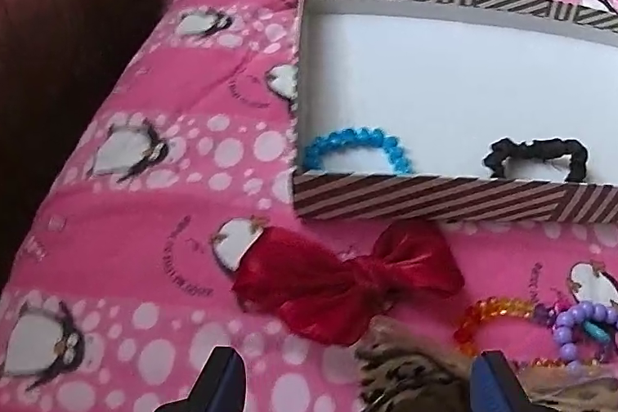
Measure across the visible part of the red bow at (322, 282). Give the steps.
Physical size ≈ 10.8 cm
Opposite edges: (231, 282), (463, 284)
Size in the image = √((463 - 231)² + (284 - 282)²) = 232 px
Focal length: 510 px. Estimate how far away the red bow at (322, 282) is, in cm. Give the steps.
Distance = focal length · physical size / size in the image = 510 · 10.8 / 232 = 23.7 cm
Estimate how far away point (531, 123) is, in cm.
33.4
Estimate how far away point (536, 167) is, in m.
0.307
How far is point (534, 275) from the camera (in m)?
0.262
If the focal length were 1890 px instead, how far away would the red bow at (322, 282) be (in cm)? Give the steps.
Distance = focal length · physical size / size in the image = 1890 · 10.8 / 232 = 88.0 cm
